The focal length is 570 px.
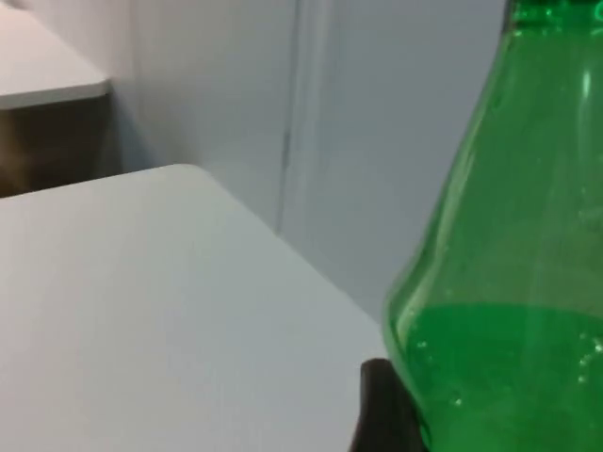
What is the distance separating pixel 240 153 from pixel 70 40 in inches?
22.83

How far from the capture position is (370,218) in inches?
22.48

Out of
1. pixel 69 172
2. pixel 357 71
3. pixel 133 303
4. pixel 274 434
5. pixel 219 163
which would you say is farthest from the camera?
pixel 69 172

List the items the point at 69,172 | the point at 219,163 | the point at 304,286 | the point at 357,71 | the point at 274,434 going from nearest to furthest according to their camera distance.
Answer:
1. the point at 274,434
2. the point at 357,71
3. the point at 304,286
4. the point at 219,163
5. the point at 69,172

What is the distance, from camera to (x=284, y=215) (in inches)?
27.40

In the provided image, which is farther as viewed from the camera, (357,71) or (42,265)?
(42,265)

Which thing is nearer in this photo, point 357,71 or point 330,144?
point 357,71

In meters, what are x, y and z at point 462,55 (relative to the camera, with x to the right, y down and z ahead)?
(0.122, -0.141, 0.435)

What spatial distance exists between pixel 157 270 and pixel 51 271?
0.107 meters

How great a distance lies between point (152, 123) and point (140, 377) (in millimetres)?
526

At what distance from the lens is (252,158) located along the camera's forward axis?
0.717m

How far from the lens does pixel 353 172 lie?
57.2cm

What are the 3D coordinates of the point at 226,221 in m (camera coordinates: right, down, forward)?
(-0.093, -0.026, 0.721)

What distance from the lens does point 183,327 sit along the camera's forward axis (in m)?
0.564

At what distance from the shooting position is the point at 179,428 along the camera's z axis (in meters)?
0.470

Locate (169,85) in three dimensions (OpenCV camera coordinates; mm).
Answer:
(-190, -228, 836)

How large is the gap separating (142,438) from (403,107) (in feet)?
1.141

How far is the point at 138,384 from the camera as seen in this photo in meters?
0.501

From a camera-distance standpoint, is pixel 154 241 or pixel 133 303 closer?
pixel 133 303

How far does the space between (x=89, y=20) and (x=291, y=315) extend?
2.327 ft

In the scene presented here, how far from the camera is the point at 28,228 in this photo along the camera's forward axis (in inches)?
26.08

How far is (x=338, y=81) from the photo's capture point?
55.2 centimetres

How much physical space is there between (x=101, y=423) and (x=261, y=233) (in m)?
0.311
